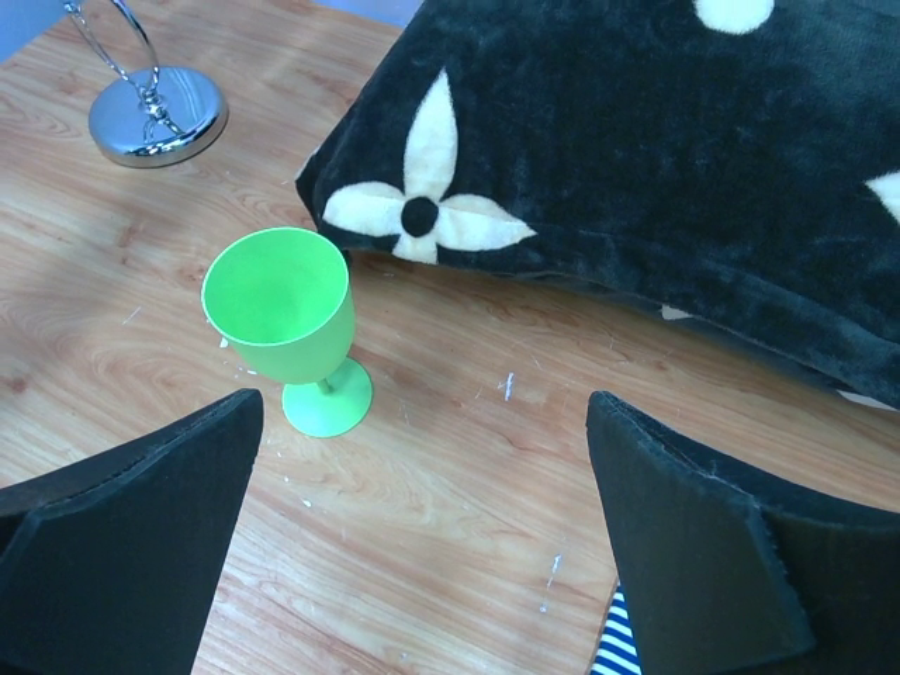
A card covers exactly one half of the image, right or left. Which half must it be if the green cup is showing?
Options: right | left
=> right
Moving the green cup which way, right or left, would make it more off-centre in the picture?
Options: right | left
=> left
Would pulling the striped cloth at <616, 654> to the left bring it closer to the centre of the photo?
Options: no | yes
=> yes
